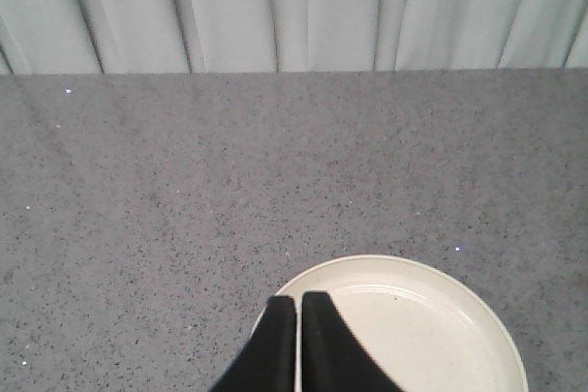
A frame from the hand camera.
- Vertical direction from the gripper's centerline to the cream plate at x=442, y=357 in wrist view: down
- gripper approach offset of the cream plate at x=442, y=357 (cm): 21
